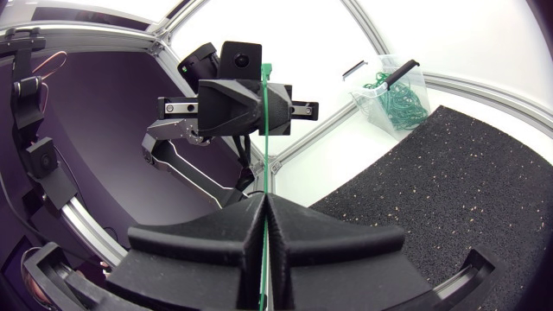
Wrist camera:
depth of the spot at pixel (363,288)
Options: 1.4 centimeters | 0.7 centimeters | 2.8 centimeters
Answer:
2.8 centimeters
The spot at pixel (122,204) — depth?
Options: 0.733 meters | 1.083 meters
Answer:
1.083 meters
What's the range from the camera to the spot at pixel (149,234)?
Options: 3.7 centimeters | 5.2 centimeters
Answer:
3.7 centimeters
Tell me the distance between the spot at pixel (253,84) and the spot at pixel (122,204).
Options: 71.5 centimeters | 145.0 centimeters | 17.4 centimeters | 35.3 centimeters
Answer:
145.0 centimeters
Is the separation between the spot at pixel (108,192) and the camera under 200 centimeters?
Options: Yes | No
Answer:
Yes
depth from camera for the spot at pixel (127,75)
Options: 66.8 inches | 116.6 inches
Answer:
66.8 inches
